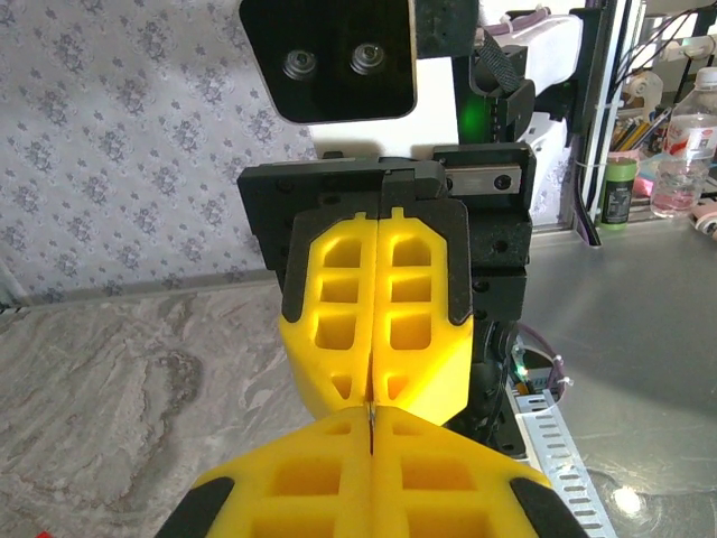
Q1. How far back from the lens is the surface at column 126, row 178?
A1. ~69.3 cm

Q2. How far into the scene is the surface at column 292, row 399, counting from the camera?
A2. ~51.8 cm

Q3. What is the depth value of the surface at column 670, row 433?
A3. ~42.9 cm

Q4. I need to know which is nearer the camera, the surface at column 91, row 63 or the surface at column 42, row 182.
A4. The surface at column 91, row 63

